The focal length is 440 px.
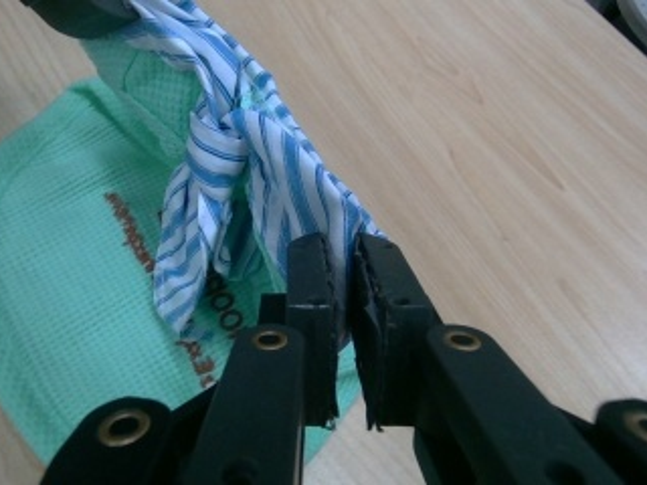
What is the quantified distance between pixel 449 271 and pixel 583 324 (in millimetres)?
76

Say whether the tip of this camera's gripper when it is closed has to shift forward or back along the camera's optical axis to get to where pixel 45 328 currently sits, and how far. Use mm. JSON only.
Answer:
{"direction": "forward", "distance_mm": 39}

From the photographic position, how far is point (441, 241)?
0.737 ft

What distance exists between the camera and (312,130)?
230mm

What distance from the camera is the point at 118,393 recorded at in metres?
0.15

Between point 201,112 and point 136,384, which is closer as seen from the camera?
point 201,112

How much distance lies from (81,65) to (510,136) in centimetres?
24.2

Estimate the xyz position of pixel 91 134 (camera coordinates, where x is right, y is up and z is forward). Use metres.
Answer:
(-0.102, 0.048, 0.188)

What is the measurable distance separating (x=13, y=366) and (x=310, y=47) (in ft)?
0.71

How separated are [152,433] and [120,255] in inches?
5.11

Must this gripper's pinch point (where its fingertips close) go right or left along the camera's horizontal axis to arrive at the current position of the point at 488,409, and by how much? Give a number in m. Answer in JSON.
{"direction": "right", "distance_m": 0.017}

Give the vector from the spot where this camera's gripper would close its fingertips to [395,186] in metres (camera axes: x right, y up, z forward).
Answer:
(0.034, 0.035, 0.118)

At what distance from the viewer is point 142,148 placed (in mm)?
190

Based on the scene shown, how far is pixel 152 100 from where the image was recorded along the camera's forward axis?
117 millimetres

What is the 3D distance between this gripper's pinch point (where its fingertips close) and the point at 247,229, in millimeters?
27

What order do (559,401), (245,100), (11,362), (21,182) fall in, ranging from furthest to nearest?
(559,401) → (21,182) → (11,362) → (245,100)

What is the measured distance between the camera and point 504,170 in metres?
0.26

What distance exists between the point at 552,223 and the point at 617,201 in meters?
0.06

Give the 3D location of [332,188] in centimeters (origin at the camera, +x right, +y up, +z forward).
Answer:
(0.2, 1.1, 8.8)

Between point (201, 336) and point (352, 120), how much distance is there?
0.14 m

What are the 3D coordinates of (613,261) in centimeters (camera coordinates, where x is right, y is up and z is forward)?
(16.2, -1.1, 25.4)

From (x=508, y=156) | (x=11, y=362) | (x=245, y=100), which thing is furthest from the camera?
(x=508, y=156)

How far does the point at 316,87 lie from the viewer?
0.24 metres

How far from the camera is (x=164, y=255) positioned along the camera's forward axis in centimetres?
13.3

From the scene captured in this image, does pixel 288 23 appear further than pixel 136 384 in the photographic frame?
Yes

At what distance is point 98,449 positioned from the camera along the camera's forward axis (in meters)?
0.05
